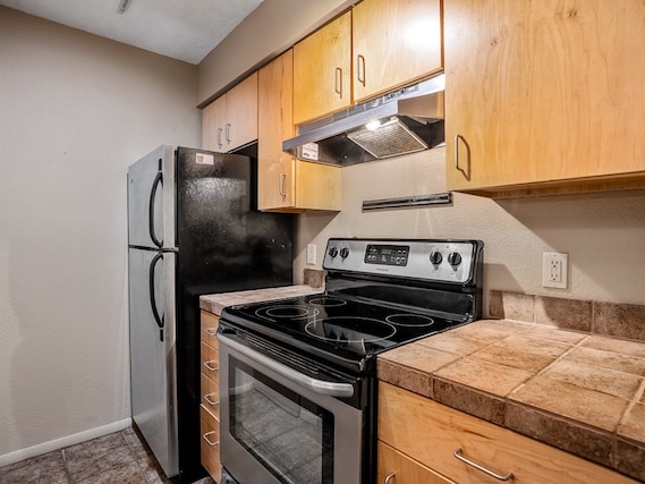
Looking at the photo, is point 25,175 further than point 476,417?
Yes

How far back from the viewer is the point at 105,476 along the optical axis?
74.0 inches

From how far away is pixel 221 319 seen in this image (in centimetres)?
151

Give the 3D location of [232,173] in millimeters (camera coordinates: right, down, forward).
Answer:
(-505, -382, 1982)

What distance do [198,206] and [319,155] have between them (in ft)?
2.21

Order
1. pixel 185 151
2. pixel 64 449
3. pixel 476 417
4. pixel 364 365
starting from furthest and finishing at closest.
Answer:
1. pixel 64 449
2. pixel 185 151
3. pixel 364 365
4. pixel 476 417

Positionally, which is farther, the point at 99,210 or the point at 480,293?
the point at 99,210

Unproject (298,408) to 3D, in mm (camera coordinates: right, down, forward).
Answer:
(-77, 530, 1131)

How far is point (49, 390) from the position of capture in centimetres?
210

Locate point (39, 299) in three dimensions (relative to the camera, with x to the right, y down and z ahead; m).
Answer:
(-1.69, 0.34, 2.06)

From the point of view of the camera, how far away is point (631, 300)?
109 cm

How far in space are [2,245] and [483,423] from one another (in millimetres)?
2480

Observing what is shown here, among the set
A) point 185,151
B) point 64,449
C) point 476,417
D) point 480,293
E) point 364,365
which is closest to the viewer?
point 476,417

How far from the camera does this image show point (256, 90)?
6.75ft

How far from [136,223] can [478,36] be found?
2.00 meters

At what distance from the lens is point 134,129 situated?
240 cm

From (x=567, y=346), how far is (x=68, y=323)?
255 cm

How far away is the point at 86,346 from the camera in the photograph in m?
2.23

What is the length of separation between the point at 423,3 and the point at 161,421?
2.22m

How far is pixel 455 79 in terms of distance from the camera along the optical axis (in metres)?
1.13

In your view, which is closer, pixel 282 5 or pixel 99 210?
pixel 282 5

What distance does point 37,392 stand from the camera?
2064mm

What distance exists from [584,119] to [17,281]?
8.84 feet
